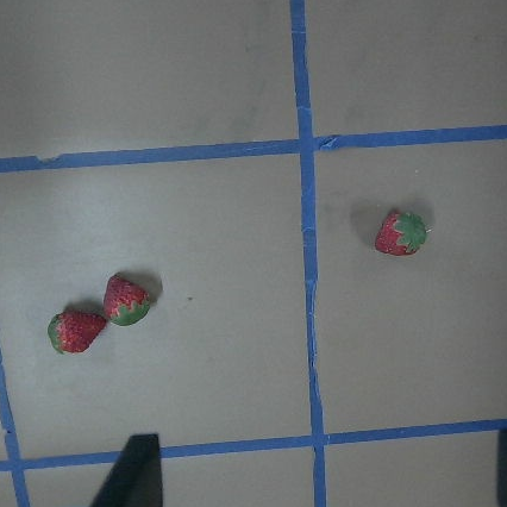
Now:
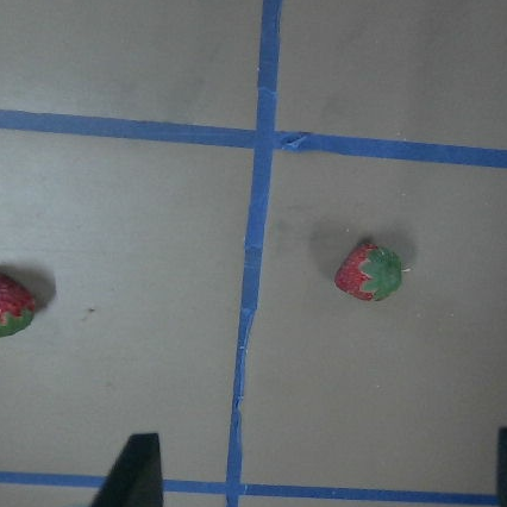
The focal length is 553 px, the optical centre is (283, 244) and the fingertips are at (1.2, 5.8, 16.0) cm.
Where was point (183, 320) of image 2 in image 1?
[262, 297]
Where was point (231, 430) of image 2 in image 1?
[310, 386]
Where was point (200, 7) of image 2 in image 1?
[249, 57]
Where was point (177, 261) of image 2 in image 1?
[252, 249]
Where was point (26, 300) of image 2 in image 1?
[143, 294]
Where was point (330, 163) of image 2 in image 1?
[357, 155]
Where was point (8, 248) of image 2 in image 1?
[124, 257]
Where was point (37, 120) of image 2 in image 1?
[139, 155]
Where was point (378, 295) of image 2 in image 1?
[411, 247]
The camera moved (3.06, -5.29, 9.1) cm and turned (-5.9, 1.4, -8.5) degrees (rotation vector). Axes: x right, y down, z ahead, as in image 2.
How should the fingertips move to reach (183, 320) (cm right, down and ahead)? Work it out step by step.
Match in image 1: (262, 297)
Lens distortion: small
With the camera's turn undone = (262, 297) rotated by (5.9, -1.4, 8.5) degrees = (245, 235)
Parallax in y = 235 - 320 = -85 px
Pixels from centre = 235 - 244 = -9 px
Depth = (focal length * move down - pixels from centre * move ahead) / parallax = (553 * (-5.29) - (-9) * 9.1) / (-85) = (-2925.37 - (-81.9)) / (-85) = -2843.47 / (-85) = 33.5 cm
Right of the camera = (x - centre x) * depth / focal length = (183 - 283) * 33.5 / 553 = -6.1 cm
Down from the camera = (y - centre y) * depth / focal length = (320 - 244) * 33.5 / 553 = 4.6 cm
Offset = (right, down, depth) - fingertips = (-6.1, 4.6, 33.5) - (1.2, 5.8, 16.0) = (-7.3, -1.2, 17.5) cm
Between the fingers? no
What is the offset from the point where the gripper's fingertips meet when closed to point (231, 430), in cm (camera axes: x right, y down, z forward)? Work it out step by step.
Match in image 1: (310, 386)
Lens distortion: small
With the camera's turn undone = (310, 386) rotated by (5.9, -1.4, 8.5) degrees = (279, 328)
Parallax in y = 328 - 430 = -102 px
Pixels from centre = 328 - 244 = 84 px
Depth = (focal length * move down - pixels from centre * move ahead) / parallax = (553 * (-5.29) - 84 * 9.1) / (-102) = (-2925.37 - 764.4) / (-102) = -3689.77 / (-102) = 36.2 cm
Right of the camera = (x - centre x) * depth / focal length = (231 - 283) * 36.2 / 553 = -3.4 cm
Down from the camera = (y - centre y) * depth / focal length = (430 - 244) * 36.2 / 553 = 12.2 cm
Offset = (right, down, depth) - fingertips = (-3.4, 12.2, 36.2) - (1.2, 5.8, 16.0) = (-4.6, 6.4, 20.2) cm
Between the fingers? no
